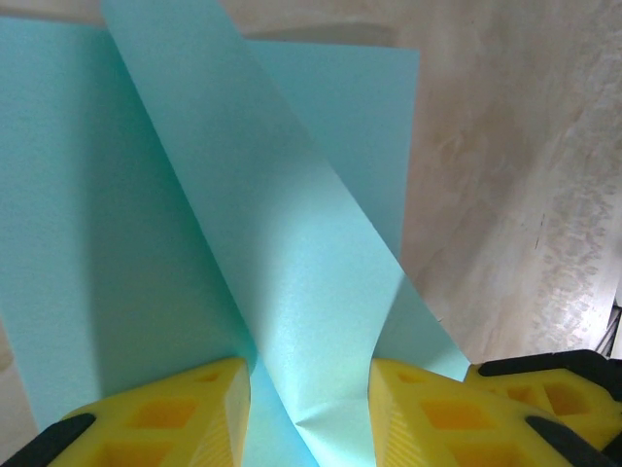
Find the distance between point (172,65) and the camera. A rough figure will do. 6 centimeters.
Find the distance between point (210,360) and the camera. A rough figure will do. 9 centimeters.
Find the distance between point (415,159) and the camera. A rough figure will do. 12 centimeters.
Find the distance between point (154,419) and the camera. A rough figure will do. 7 centimeters.
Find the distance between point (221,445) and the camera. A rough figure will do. 7 centimeters.
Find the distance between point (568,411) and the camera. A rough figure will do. 12 centimeters.
